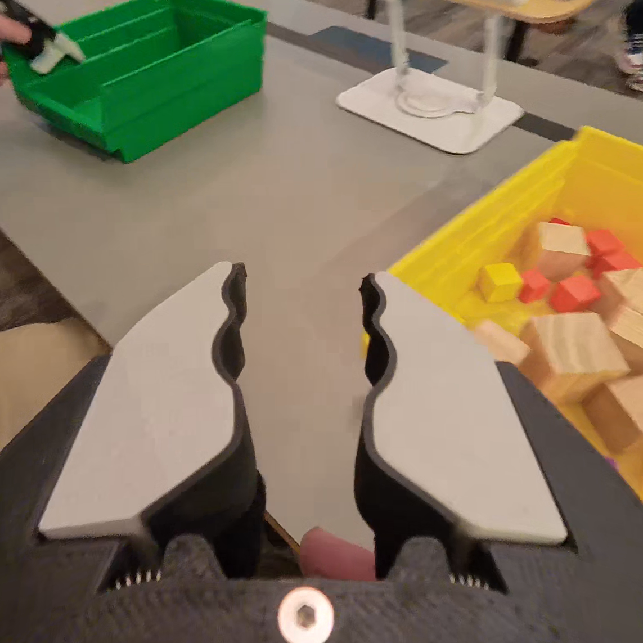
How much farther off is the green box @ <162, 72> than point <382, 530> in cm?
44.9
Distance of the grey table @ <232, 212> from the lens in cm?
50.2
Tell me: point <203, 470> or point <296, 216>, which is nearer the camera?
point <203, 470>
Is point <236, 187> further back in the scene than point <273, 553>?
Yes
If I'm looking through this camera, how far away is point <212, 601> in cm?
5.1
